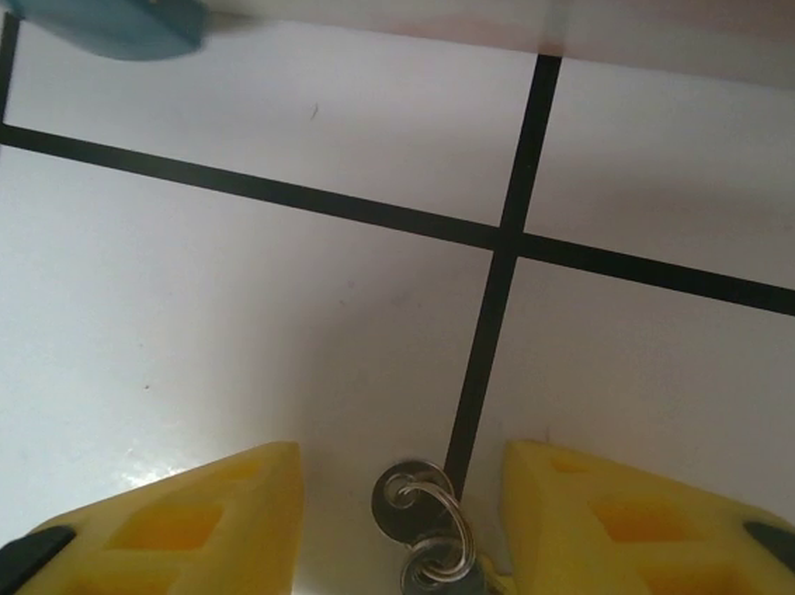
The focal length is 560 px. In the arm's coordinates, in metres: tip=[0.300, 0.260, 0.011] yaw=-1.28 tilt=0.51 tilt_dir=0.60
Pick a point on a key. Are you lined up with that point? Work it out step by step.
Key: at (423, 560)
Going straight down, the gripper lands at: (403, 465)
Error right in the picture ≈ 0.003 m
Error up in the picture ≈ -0.017 m
Picture right, in the arm's axes = (cos(yaw), sin(yaw)) = (cos(-1.28), sin(-1.28)) = (0.287, -0.958)
Picture up, in the arm's axes = (-sin(yaw), cos(yaw)) = (0.958, 0.287)
Move = error right × picture right + error up × picture up = 0.003 × (0.287, -0.958) + (-0.017) × (0.958, 0.287) = (-0.015, -0.008) m
Target = tip + move = (0.300, 0.260) + (-0.015, -0.008) = (0.285, 0.252) m
Length of the move = √((-0.015)² + (-0.008)²) = 0.017 m
Lined up (within 0.02 m)? 0.017 < 0.02, so yes
